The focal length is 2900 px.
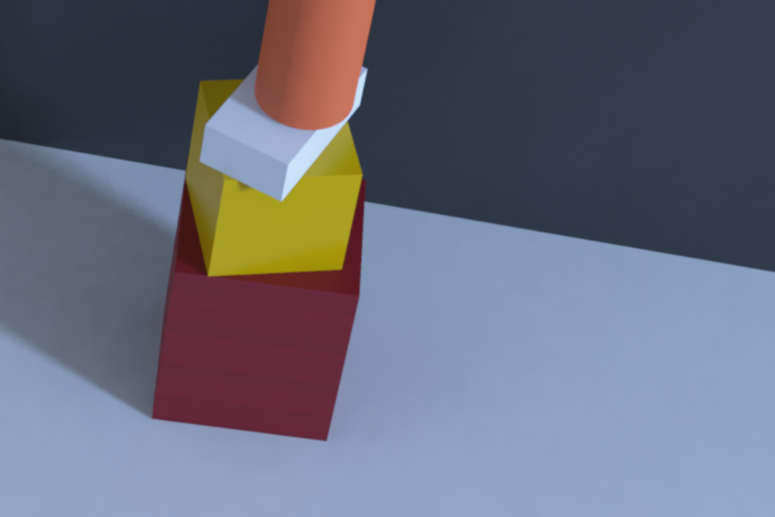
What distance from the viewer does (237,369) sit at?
3.610ft

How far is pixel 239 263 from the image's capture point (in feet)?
3.483

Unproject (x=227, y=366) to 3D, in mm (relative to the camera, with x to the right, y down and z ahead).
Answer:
(-61, 41, 1099)

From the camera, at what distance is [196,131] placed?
3.513 feet

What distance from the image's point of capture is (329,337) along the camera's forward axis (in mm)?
1085

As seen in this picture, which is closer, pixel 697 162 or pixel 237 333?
pixel 237 333

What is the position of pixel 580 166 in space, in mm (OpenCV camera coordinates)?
(80, -38, 1197)

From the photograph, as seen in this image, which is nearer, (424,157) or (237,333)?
(237,333)

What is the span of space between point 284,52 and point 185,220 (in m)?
0.106

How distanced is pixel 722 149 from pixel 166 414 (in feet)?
0.832

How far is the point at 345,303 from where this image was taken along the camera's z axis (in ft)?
3.515

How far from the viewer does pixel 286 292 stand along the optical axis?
106.8 centimetres

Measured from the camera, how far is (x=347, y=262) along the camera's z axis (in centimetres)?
107.9

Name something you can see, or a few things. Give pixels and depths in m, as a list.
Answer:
- block (255,340): 1.088 m

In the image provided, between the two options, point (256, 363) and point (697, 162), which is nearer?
point (256, 363)

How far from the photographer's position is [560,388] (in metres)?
1.168

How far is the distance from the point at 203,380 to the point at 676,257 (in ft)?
0.766

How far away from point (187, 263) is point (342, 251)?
0.057 meters
